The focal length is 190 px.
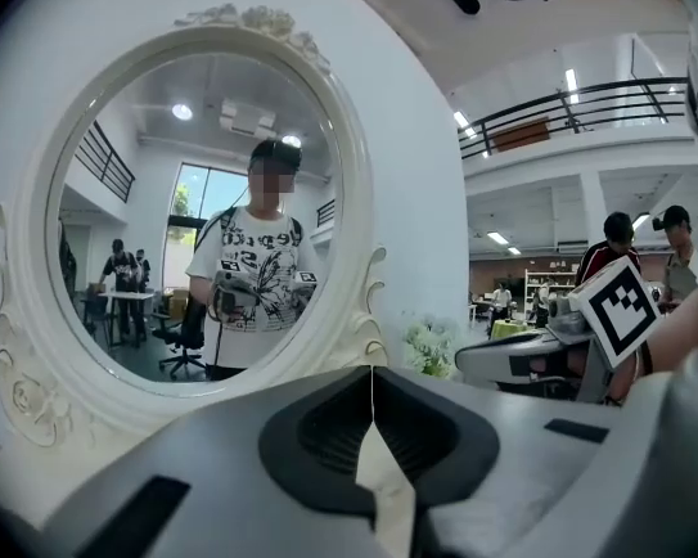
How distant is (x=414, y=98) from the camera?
0.495 m

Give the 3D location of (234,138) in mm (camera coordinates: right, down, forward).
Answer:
(-189, -221, 251)

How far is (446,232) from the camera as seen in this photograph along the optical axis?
0.600 metres

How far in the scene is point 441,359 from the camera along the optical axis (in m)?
0.307

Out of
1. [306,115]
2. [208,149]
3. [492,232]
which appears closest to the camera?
[208,149]

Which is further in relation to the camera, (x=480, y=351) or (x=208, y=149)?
(x=208, y=149)

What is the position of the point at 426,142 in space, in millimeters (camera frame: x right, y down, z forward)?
(244, -454, 525)

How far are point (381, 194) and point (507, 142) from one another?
359.3 centimetres

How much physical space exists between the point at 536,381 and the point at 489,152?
344.5 cm

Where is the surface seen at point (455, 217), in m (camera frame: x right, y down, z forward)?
(0.410, -0.238, 0.662)

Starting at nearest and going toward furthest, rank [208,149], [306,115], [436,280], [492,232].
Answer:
[208,149] → [306,115] → [436,280] → [492,232]

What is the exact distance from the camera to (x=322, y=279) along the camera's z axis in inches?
12.07

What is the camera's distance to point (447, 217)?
61.4cm

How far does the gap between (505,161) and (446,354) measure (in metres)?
3.002

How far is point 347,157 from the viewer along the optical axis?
1.014 feet

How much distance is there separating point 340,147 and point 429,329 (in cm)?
38.3

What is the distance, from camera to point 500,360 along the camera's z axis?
0.137 metres

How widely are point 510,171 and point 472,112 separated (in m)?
2.577

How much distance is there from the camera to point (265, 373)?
0.247 meters

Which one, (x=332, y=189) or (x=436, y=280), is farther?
(x=436, y=280)

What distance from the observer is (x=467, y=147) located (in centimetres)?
244.6

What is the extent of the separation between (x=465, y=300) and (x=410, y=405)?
2.649 ft

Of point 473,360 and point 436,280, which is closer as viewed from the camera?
point 473,360
